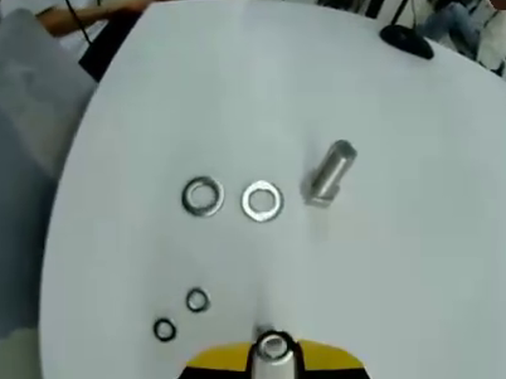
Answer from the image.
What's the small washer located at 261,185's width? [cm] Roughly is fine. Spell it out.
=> Three centimetres
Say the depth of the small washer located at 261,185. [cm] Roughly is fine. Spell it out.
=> Twenty-three centimetres
